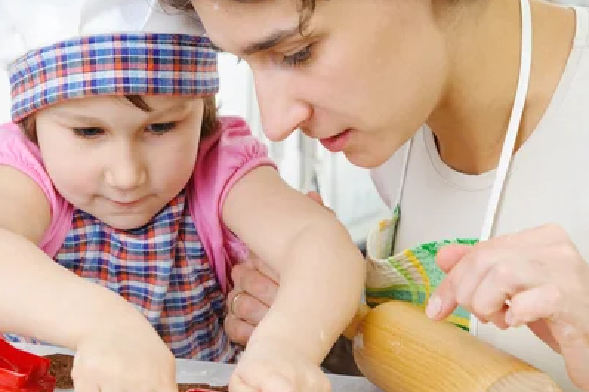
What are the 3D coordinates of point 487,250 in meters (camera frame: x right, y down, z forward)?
(0.14, 0.04, 0.82)

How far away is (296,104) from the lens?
96 centimetres

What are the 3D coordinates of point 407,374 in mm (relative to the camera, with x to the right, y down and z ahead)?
(92, 145, 946)

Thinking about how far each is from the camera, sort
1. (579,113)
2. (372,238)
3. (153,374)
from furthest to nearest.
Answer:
(372,238) > (579,113) > (153,374)

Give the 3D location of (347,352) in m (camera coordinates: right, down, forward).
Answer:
(0.06, 0.17, 1.30)

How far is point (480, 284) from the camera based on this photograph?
2.68 ft

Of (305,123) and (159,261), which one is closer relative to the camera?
(305,123)

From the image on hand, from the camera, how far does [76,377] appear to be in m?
0.89

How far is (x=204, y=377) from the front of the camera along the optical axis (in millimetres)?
1068

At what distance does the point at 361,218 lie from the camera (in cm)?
286

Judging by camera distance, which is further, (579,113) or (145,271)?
(145,271)

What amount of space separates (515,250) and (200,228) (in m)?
0.55

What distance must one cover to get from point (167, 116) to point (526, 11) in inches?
14.2

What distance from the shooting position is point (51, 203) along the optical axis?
121 cm

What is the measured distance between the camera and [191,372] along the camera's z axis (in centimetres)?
109

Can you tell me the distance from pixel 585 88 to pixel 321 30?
28 centimetres

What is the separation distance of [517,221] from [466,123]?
0.40 ft

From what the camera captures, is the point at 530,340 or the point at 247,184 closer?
the point at 530,340

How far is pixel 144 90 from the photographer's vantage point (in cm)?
111

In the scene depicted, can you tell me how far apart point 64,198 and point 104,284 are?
112 mm

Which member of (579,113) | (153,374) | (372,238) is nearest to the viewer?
(153,374)

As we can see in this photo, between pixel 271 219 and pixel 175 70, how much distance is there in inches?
6.8

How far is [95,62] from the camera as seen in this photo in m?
1.11
